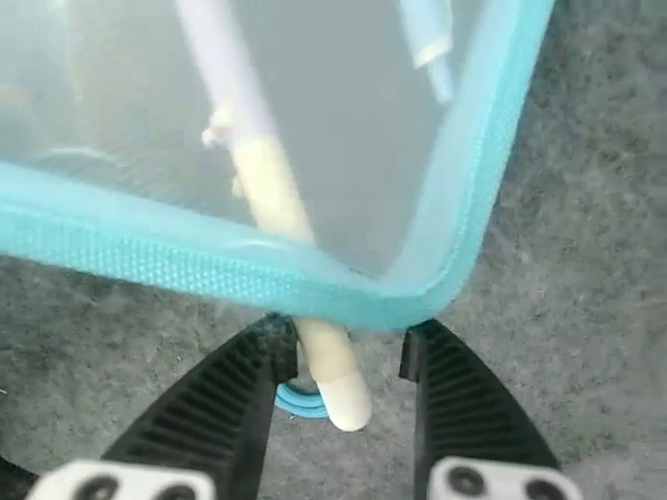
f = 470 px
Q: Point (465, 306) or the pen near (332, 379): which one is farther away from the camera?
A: Point (465, 306).
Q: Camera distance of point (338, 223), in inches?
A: 7.4 inches.
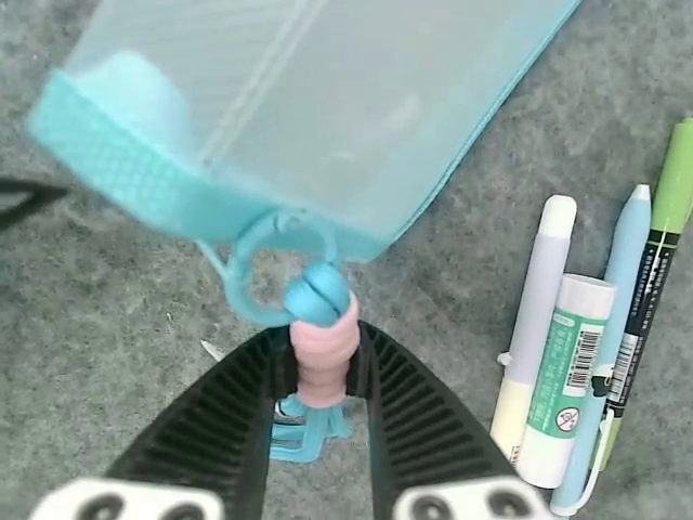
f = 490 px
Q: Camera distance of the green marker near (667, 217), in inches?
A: 7.2 inches.
